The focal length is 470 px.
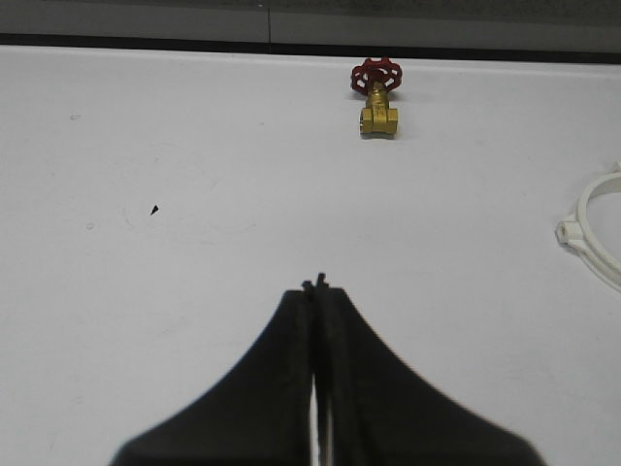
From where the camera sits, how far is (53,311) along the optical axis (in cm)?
35.0

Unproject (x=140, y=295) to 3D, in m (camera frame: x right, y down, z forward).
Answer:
(-0.129, 0.063, 0.360)

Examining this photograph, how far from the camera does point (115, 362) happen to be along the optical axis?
32.8cm

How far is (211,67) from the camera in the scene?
1.764 feet

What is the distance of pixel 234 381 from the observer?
0.257 feet

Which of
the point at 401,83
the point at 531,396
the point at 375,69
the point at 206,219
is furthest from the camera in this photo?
the point at 401,83

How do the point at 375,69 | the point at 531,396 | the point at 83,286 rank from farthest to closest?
the point at 375,69, the point at 83,286, the point at 531,396

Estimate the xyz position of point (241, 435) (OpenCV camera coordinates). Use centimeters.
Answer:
(-0.9, 2.9, 6.2)

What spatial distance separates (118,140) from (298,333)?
1.372 feet

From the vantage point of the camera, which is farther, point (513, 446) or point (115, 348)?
point (115, 348)

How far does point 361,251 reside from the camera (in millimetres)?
390

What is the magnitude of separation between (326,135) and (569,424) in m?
0.310

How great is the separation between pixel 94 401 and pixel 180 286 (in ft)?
0.309

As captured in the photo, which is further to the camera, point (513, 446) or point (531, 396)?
point (531, 396)

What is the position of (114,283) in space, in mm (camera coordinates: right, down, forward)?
(-151, 55, 365)

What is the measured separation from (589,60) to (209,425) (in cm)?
63.8

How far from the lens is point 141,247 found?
1.269ft

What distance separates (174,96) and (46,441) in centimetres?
33.6

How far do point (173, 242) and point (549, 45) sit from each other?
18.55 inches

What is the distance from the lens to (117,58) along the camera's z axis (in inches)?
21.36

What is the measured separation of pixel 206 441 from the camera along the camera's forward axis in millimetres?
60

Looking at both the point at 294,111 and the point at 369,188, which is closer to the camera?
the point at 369,188

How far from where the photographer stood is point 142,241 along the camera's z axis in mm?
391
